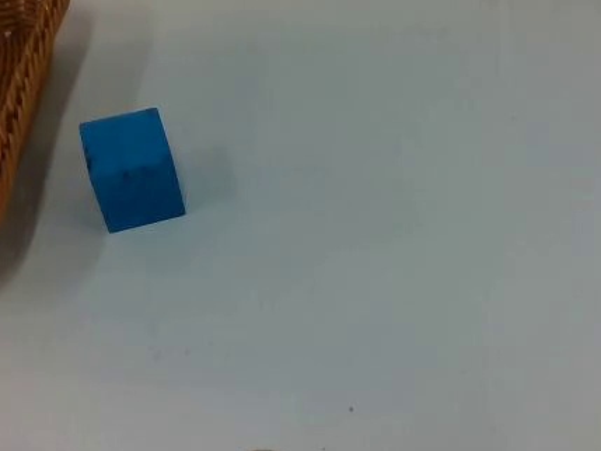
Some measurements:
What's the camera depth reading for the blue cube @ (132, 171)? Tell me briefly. Estimated at 506 mm.
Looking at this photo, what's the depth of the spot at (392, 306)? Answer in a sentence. The depth is 483 mm.
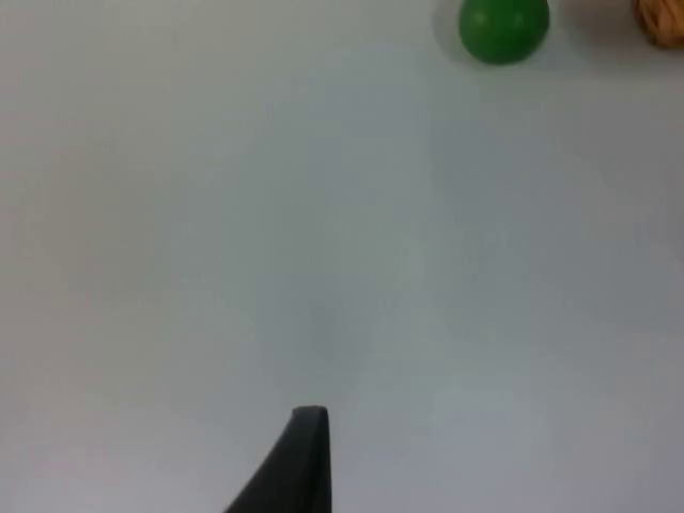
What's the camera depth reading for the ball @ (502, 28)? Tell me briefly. Estimated at 312 mm.
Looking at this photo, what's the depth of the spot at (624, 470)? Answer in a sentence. The depth is 325 mm.
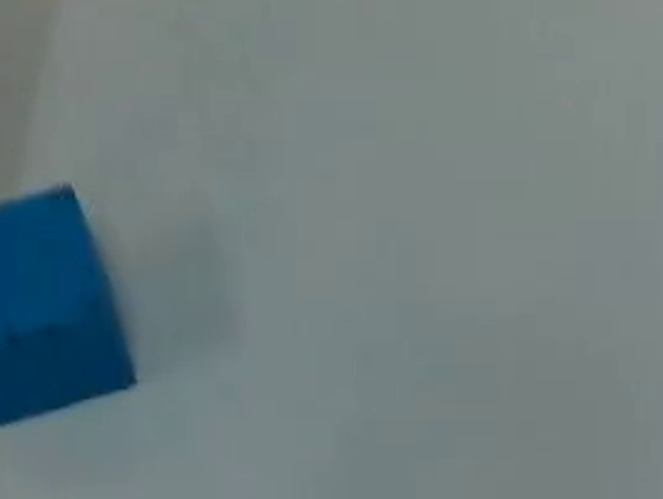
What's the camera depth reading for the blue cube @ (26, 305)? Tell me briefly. Estimated at 457 mm.
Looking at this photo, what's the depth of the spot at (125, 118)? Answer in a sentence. The depth is 562 mm.
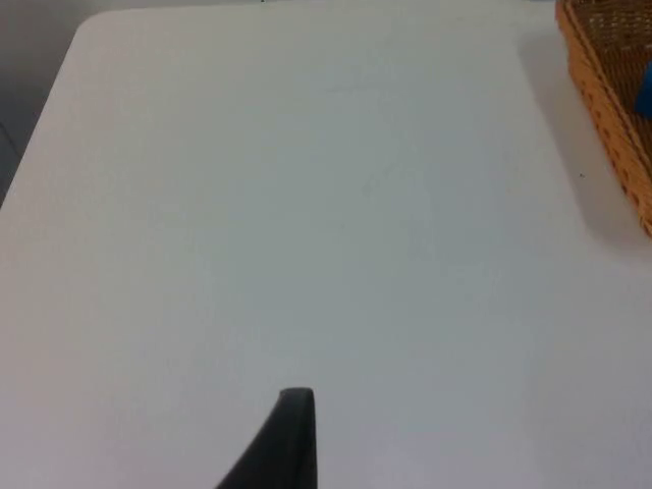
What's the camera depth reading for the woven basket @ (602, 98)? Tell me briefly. Estimated at 522 mm.
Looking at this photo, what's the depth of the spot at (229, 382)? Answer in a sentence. The depth is 438 mm.
